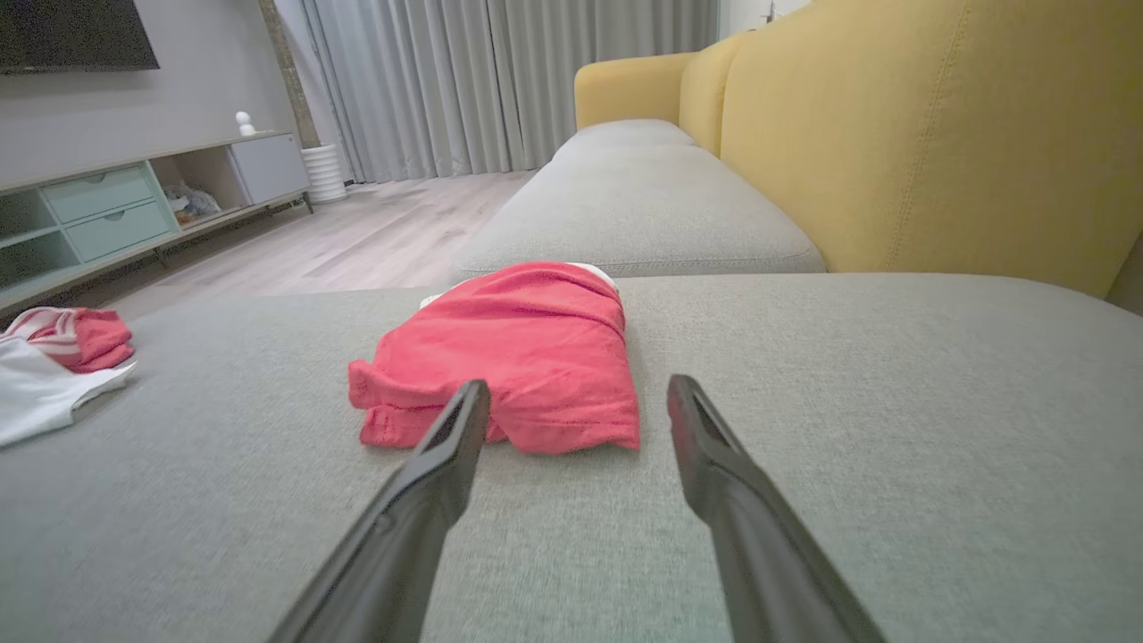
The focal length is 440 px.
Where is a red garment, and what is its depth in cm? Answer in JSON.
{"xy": [521, 331], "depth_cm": 26.5}
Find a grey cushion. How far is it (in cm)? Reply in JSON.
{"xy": [926, 396], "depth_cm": 25.5}
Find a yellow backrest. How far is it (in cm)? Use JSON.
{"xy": [934, 117], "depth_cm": 46.0}
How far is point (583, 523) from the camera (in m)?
0.20
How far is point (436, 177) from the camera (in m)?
3.75
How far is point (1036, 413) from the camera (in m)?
0.24
